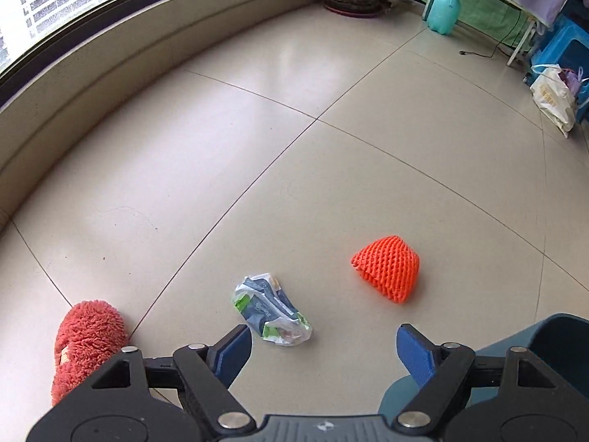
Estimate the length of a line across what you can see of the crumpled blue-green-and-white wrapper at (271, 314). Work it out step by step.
Physical size ≈ 11.1 cm
Opposite edges: (243, 279), (295, 345)
Apparent size = sqrt((295 - 243)^2 + (345 - 279)^2) = 84 px
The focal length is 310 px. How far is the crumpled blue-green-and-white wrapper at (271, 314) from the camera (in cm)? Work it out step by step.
Distance from the camera = focal length * physical size / apparent size = 310 * 11.1 / 84 = 41.0 cm
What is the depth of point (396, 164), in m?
0.596
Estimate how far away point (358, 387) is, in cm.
40.2
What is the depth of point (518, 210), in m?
0.602
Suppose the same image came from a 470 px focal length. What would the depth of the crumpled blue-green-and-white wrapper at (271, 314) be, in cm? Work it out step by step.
Distance from the camera = focal length * physical size / apparent size = 470 * 11.1 / 84 = 62.1 cm
